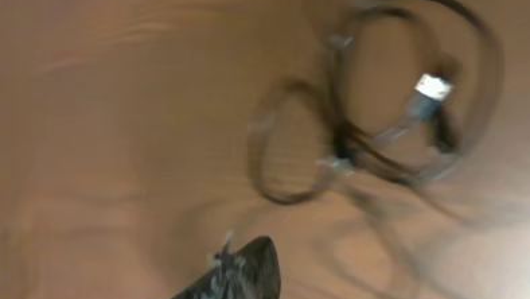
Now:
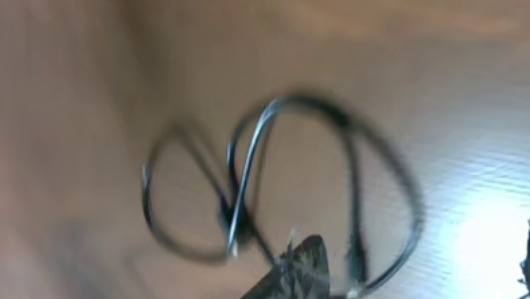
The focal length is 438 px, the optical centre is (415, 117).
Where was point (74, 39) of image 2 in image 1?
[190, 43]
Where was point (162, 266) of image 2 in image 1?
[266, 225]
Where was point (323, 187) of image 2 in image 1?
[412, 85]
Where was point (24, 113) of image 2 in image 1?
[145, 126]
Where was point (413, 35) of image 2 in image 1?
out of view
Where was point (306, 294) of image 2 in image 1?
on the gripper
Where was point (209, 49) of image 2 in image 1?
[304, 4]
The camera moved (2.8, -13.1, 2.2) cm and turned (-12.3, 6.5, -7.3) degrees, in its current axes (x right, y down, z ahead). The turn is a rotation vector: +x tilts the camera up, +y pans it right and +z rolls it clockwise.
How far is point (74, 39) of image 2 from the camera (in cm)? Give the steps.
In image 1: (190, 43)
Lens distortion: small
With the camera's turn undone = (190, 43) rotated by (12.3, -6.5, 7.3) degrees = (123, -105)
Parallax in y = -105 − 39 = -144 px
Pixels from centre = -105 − 117 = -222 px
Depth = (focal length × move down − pixels from centre × move ahead) ÷ parallax = (438 × (-13.1) − (-222) × 2.2) ÷ (-144) = (-5737.8 − (-488.4)) ÷ (-144) = -5249.4 ÷ (-144) = 36.5 cm
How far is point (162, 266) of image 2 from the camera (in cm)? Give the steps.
In image 1: (266, 225)
Lens distortion: small
With the camera's turn undone = (266, 225) rotated by (12.3, -6.5, 7.3) degrees = (206, 109)
Parallax in y = 109 − 266 = -157 px
Pixels from centre = 109 − 117 = -8 px
Depth = (focal length × move down − pixels from centre × move ahead) ÷ parallax = (438 × (-13.1) − (-8) × 2.2) ÷ (-157) = (-5737.8 − (-17.6)) ÷ (-157) = -5720.2 ÷ (-157) = 36.4 cm
